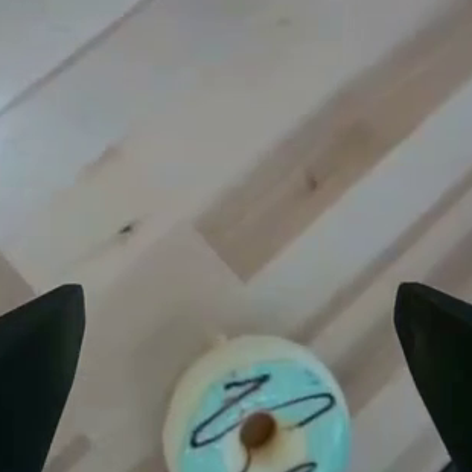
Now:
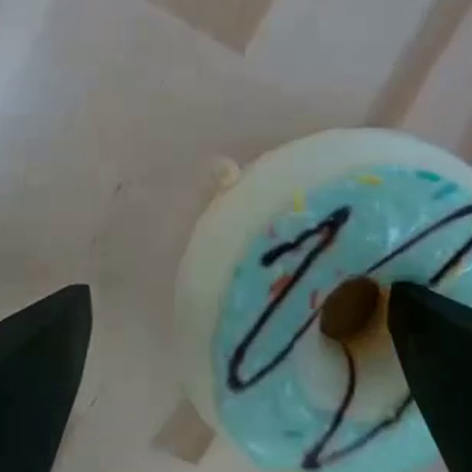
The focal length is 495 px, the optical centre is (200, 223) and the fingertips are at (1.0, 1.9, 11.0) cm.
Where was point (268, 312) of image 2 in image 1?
[219, 412]
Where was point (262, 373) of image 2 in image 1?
[207, 442]
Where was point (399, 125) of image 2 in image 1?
[311, 339]
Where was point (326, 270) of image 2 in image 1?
[251, 401]
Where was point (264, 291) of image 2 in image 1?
[220, 401]
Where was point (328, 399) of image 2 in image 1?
[233, 468]
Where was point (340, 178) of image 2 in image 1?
[269, 359]
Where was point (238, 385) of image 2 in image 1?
[194, 444]
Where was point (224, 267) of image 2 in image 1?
[207, 382]
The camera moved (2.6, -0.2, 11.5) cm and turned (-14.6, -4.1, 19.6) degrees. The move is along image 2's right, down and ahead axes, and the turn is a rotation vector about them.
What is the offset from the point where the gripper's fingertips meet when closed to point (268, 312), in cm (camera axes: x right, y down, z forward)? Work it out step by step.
Same point in image 1: (219, 412)
Lens distortion: small
Without the rotation = (219, 412) rotated by (14.6, 4.1, -19.6) degrees = (291, 259)
Disparity in y = 259 - 312 = -53 px
Pixels from centre = 259 - 223 = 36 px
Depth = (focal length * move down - pixels from centre * move ahead) / disparity = (495 * (-0.2) - 36 * 11.5) / (-53) = (-99 - 414) / (-53) = -513 / (-53) = 9.7 cm
Right of the camera = (x - centre x) * depth / focal length = (268 - 200) * 9.7 / 495 = 1.3 cm
Down from the camera = (y - centre y) * depth / focal length = (312 - 223) * 9.7 / 495 = 1.7 cm
Offset = (right, down, depth) - fingertips = (1.3, 1.7, 9.7) - (1.0, 1.9, 11.0) = (0.3, -0.2, -1.3) cm
Between the fingers? yes
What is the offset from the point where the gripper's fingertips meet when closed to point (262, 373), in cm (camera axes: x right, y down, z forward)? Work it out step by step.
Same point in image 1: (207, 442)
Lens distortion: small
Without the rotation = (207, 442) rotated by (14.6, 4.1, -19.6) degrees = (288, 288)
Disparity in y = 288 - 373 = -85 px
Pixels from centre = 288 - 223 = 65 px
Depth = (focal length * move down - pixels from centre * move ahead) / disparity = (495 * (-0.2) - 65 * 11.5) / (-85) = (-99 - 747.5) / (-85) = -846.5 / (-85) = 10.0 cm
Right of the camera = (x - centre x) * depth / focal length = (262 - 200) * 10.0 / 495 = 1.3 cm
Down from the camera = (y - centre y) * depth / focal length = (373 - 223) * 10.0 / 495 = 3.0 cm
Offset = (right, down, depth) - fingertips = (1.3, 3.0, 10.0) - (1.0, 1.9, 11.0) = (0.3, 1.1, -1.0) cm
Between the fingers? yes
